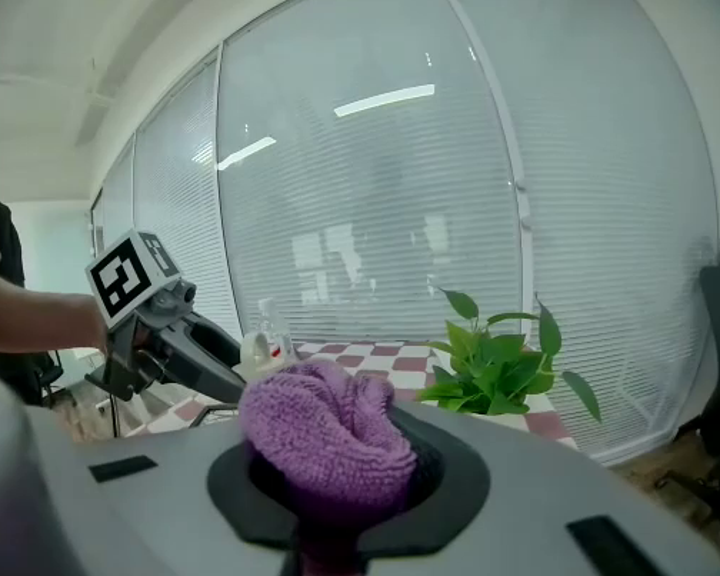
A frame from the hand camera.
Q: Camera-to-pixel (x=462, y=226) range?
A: 587 mm
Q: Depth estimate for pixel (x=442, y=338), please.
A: 653 mm
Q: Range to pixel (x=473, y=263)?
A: 595 mm
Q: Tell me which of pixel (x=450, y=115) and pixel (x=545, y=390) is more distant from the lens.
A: pixel (x=450, y=115)
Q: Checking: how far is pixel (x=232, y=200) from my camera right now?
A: 807 mm
